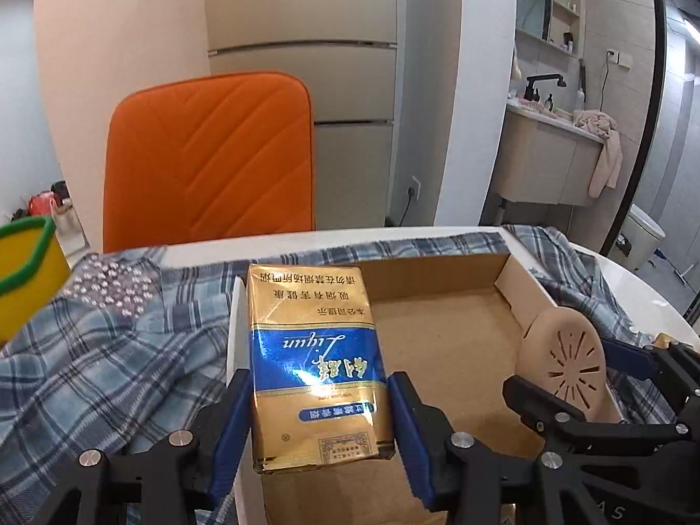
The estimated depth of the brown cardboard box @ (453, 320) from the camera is 0.249 m.
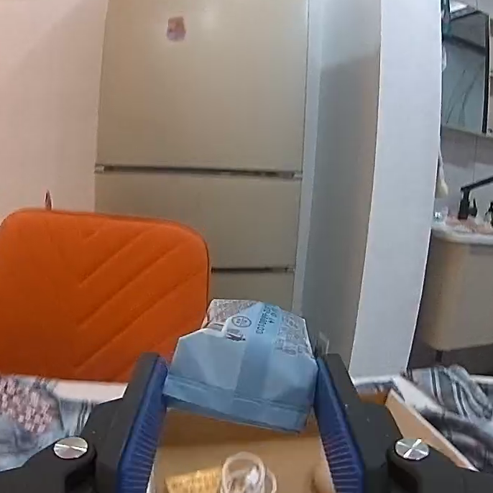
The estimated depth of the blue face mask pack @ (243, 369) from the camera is 0.107 m.
